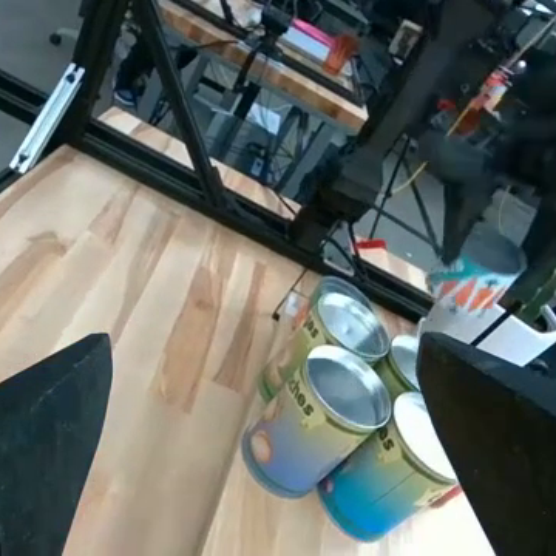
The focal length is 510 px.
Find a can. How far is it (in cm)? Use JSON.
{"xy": [328, 410], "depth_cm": 32.2}
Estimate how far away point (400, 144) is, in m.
0.608
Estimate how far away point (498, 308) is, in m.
0.568
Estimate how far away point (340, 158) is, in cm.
62.8
